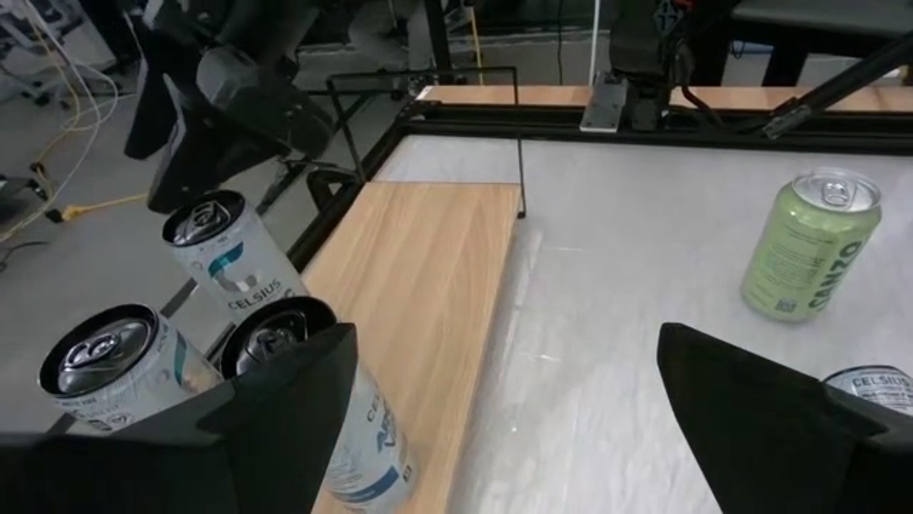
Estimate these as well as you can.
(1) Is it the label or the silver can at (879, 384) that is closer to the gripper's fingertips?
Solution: the label
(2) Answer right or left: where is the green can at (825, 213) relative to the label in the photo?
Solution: right
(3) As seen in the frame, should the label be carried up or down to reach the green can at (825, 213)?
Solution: up
